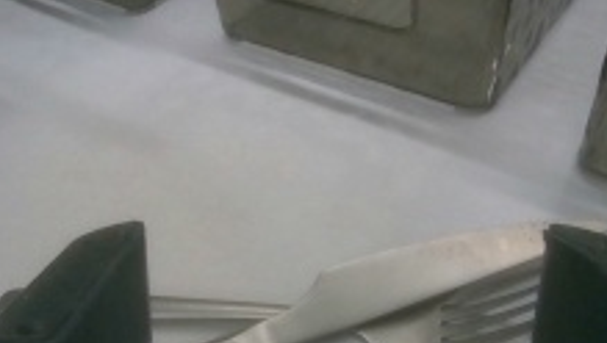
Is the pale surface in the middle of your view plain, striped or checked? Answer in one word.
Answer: Plain
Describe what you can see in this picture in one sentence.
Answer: Metal cutlery, including a knife and a fork, lies on a pale surface between two dark gripper fingers, with dark olive-grey box-like objects along the top.
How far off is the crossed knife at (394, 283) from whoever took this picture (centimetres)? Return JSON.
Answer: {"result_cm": 20.1}
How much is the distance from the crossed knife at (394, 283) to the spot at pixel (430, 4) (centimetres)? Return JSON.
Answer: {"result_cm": 10.9}
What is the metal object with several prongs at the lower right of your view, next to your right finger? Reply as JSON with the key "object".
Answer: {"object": "fork"}
